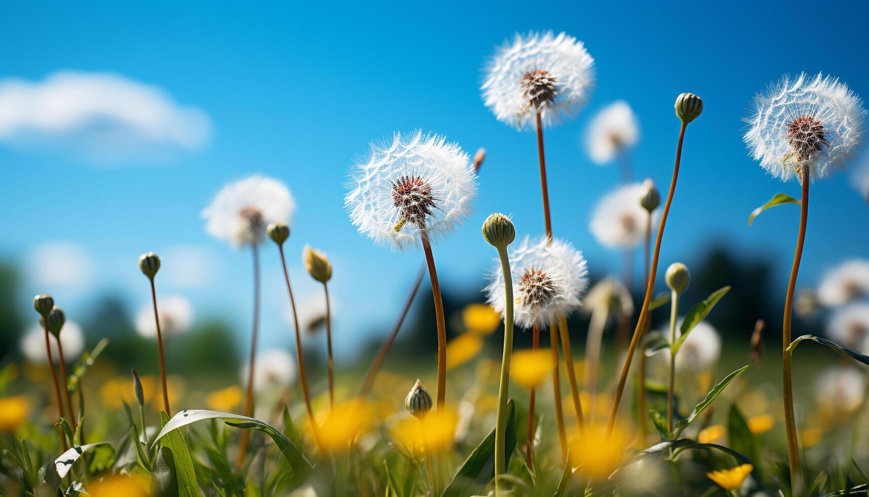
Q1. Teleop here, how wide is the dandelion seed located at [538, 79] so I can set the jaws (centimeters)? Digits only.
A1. 4.1

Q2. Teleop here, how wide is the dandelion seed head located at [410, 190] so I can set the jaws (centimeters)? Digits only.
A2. 4.7

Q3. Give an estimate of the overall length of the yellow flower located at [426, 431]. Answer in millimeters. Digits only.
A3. 24

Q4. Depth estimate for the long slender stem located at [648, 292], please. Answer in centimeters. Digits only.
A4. 26.6

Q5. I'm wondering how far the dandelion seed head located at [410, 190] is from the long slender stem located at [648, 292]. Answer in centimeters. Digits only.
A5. 9.6

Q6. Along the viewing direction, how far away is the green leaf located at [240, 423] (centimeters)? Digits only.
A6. 24.9

